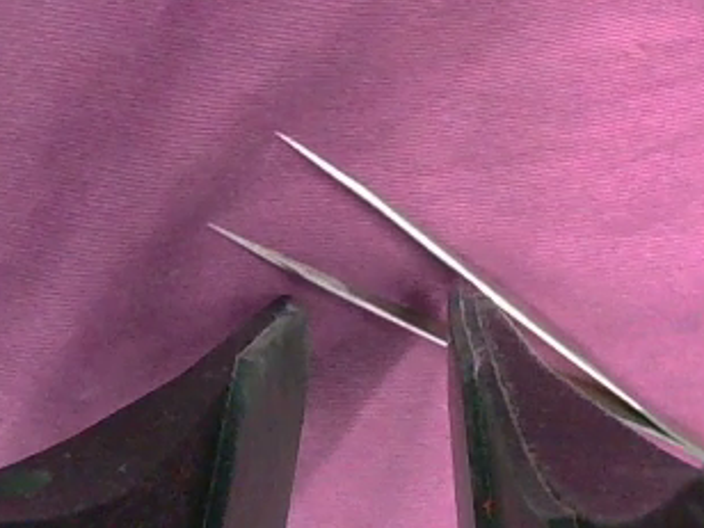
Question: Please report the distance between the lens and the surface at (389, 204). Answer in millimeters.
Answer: 146 mm

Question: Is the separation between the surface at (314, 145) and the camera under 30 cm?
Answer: Yes

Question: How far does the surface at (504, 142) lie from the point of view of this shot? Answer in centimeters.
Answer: 15 cm

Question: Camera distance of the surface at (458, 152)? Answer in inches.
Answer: 6 in

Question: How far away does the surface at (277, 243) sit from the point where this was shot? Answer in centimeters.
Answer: 14 cm

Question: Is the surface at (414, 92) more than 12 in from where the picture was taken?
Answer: No

